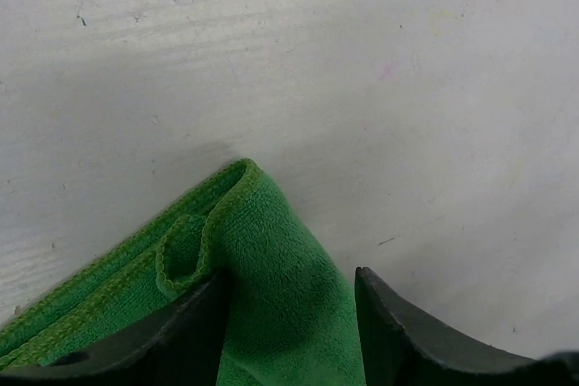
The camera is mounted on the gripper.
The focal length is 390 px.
<question>Report fingertip-to-green towel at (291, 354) range. Measure in cm. Roughly is fine. Format: JSON</question>
<answer>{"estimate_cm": 4}</answer>
